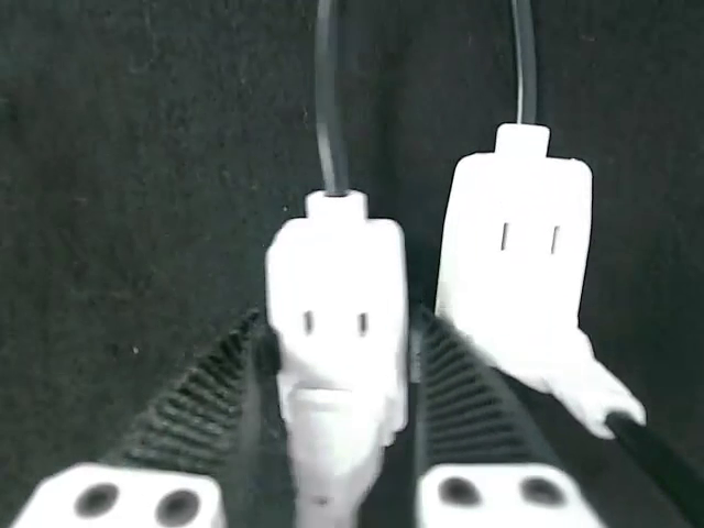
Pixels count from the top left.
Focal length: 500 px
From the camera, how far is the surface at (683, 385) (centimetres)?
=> 13.5 centimetres.
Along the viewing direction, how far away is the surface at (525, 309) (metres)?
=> It's about 0.112 metres away.
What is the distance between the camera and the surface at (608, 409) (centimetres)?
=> Approximately 9.0 centimetres.
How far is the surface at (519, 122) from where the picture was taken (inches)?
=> About 4.7 inches.
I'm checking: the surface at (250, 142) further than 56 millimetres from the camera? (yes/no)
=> yes
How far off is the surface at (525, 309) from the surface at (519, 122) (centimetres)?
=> Somewhere around 4.4 centimetres.
